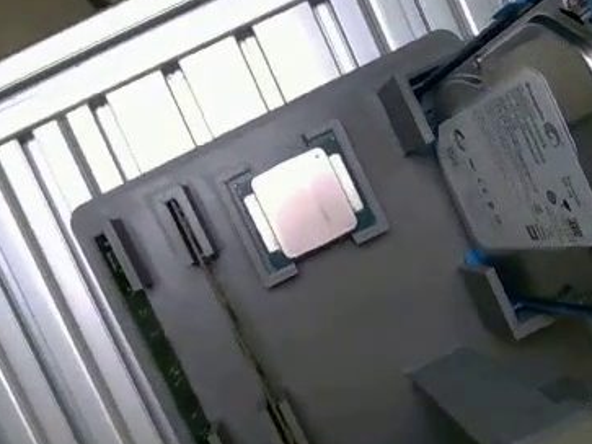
Query: Say how much deeper the processor chip at pixel (307, 203) sits than the hard drive at pixel (558, 186). Answer in cm.
Result: 8.5
Query: Checking: how far is the ram at pixel (168, 363) from my camera right now (cm)?
Result: 29.2
Query: how far away is the spot at (465, 250) from the camera in this shot
Answer in cm.
Result: 31.7
Query: Report the depth value at the grey tray at pixel (387, 358). Answer in cm.
Result: 31.3
Query: What's the z-distance of the spot at (245, 244) from the camera (cm)?
Result: 30.0
Query: Distance of the spot at (313, 377) from the lens (cm)?
Result: 31.1
